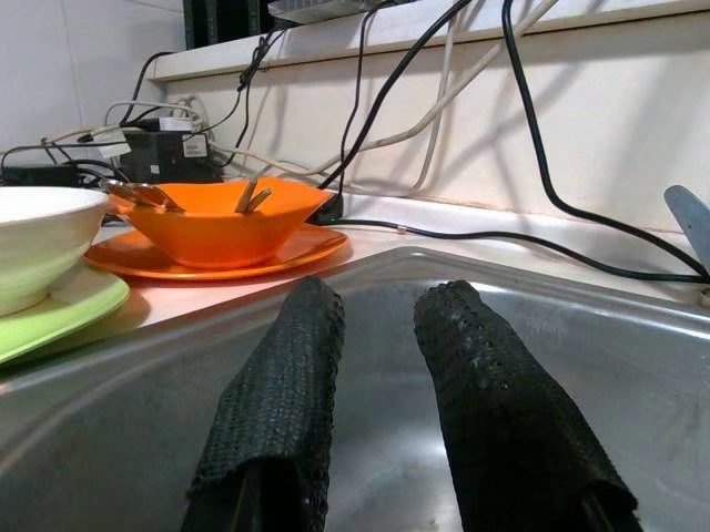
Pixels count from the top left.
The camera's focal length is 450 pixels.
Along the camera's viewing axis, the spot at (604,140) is 38.7 cm out.
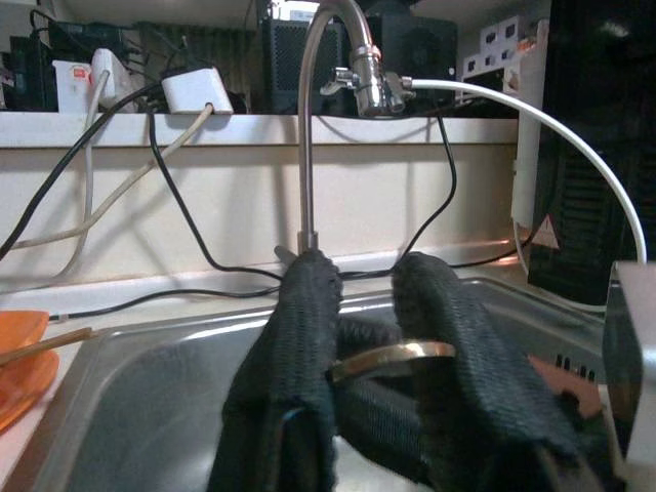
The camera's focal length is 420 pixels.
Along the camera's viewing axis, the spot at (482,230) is 70.0 cm out.
